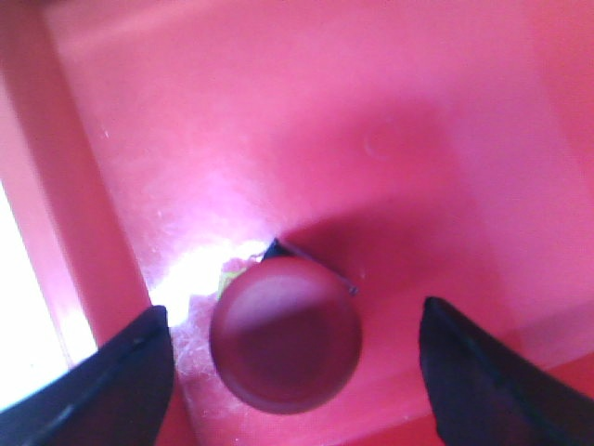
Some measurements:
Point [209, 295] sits 190 mm from the camera.
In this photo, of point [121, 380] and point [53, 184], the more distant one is point [53, 184].
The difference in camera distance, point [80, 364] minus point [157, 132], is -107 mm.
